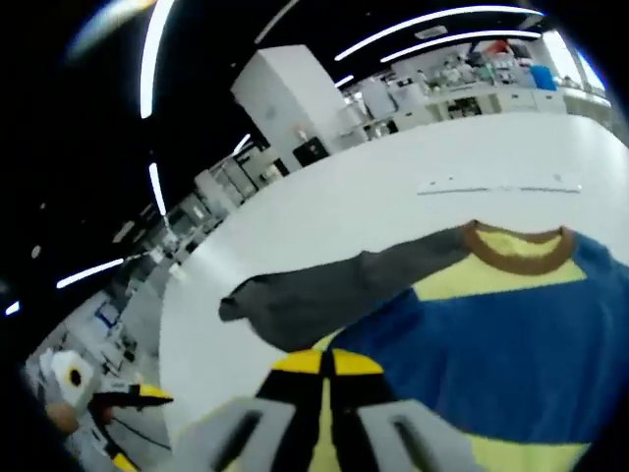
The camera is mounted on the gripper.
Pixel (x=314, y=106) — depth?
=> 239.3 centimetres
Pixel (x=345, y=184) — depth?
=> 54.0 centimetres
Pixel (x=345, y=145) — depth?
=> 258.9 centimetres
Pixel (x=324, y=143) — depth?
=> 251.5 centimetres
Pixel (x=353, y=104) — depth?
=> 202.3 centimetres
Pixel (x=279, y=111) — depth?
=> 249.3 centimetres
